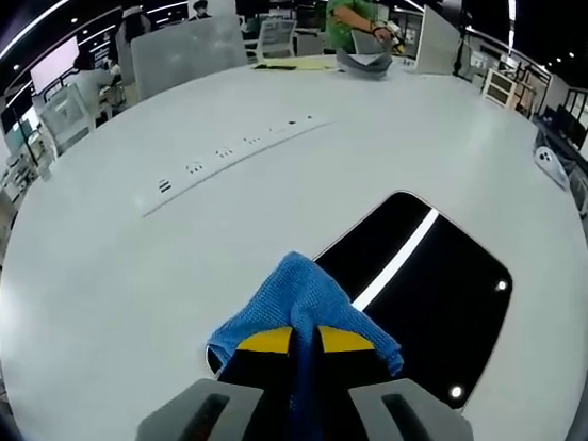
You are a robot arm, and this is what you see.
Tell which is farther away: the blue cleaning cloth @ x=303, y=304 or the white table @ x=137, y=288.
white table
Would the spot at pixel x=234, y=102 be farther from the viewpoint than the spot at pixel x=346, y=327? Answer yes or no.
yes
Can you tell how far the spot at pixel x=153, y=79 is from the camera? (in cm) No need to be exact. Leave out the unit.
61
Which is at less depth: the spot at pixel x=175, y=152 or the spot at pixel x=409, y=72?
spot at pixel x=175, y=152
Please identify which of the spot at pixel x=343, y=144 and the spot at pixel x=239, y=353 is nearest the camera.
spot at pixel x=239, y=353
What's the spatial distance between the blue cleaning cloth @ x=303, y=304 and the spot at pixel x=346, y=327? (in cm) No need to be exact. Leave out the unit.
3
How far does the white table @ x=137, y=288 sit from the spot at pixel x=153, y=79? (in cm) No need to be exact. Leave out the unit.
86
